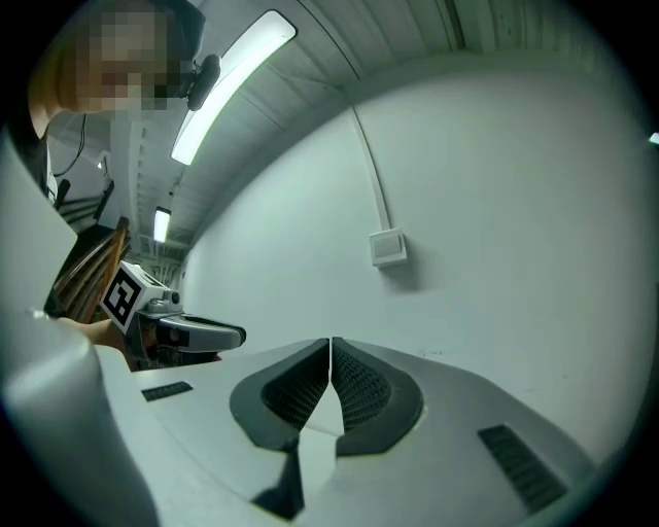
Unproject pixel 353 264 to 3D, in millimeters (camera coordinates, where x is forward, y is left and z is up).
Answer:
(456, -68, -6)

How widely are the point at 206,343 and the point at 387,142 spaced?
715mm

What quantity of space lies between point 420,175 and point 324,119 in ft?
2.414

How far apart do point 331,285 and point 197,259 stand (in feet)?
7.066

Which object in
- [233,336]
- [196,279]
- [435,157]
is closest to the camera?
[233,336]

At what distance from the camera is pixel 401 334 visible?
0.343 metres

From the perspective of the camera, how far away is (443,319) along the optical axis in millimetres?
297

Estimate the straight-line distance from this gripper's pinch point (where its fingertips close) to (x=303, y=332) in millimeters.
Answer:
451

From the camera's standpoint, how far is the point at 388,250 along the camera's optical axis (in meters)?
0.363

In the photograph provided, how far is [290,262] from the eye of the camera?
23.95 inches

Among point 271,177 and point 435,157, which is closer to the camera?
point 435,157

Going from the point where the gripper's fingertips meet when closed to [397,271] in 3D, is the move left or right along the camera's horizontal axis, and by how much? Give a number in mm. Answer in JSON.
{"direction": "right", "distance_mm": 179}

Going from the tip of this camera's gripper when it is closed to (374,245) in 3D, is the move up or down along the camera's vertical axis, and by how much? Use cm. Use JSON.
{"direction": "up", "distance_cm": 9.5}

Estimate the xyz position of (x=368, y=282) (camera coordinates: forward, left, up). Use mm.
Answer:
(420, -103, -57)

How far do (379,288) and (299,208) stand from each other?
477 mm

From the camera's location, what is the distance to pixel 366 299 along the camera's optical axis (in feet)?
1.355

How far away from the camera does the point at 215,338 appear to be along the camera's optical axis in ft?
0.470

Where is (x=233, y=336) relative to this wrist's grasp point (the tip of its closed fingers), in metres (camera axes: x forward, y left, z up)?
(0.050, 0.109, -0.035)

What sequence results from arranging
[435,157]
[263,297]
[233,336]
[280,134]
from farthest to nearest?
[280,134] → [263,297] → [435,157] → [233,336]

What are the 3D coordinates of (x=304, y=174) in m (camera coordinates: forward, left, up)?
(0.689, 0.128, 0.424)

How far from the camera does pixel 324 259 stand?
0.518 metres

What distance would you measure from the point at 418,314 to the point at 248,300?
760 millimetres

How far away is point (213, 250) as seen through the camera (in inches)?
50.26

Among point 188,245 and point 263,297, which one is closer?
point 263,297

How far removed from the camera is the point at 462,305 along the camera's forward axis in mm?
280

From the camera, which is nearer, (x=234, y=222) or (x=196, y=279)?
(x=234, y=222)

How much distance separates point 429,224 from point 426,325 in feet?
0.818
